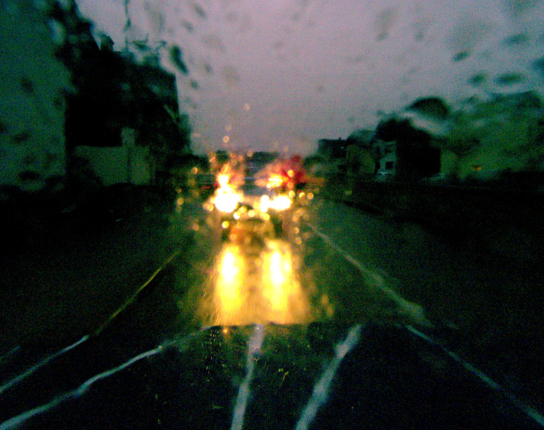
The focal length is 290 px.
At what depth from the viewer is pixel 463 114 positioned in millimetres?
31254

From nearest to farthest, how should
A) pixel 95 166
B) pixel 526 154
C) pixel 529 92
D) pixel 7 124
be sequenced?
pixel 7 124 → pixel 95 166 → pixel 526 154 → pixel 529 92

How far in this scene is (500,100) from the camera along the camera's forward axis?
26.6 m

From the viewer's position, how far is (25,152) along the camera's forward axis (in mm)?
9107

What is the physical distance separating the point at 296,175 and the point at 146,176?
1011cm

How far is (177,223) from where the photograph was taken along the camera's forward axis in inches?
396

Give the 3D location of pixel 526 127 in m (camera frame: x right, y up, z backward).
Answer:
(21.59, 7.50, -24.99)

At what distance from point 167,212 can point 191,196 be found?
961cm

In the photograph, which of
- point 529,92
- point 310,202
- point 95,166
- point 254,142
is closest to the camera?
point 254,142

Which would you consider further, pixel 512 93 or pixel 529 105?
pixel 512 93

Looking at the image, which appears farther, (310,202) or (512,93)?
(512,93)

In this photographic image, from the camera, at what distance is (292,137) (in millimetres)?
18264

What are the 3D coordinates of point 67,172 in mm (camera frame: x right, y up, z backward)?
(-8395, 1745, -11460)

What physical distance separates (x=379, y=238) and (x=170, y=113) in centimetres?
2179

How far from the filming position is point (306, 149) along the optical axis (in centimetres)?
1829

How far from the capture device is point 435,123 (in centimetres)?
4268

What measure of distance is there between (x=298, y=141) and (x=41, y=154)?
43.6ft

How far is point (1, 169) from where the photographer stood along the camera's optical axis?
8.34 m

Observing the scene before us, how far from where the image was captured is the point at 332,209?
44.6ft

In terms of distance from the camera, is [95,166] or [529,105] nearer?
[95,166]

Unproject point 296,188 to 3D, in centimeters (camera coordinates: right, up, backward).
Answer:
(156, 178, -1864)

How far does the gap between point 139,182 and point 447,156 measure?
1304 inches

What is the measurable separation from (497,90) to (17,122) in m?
35.3
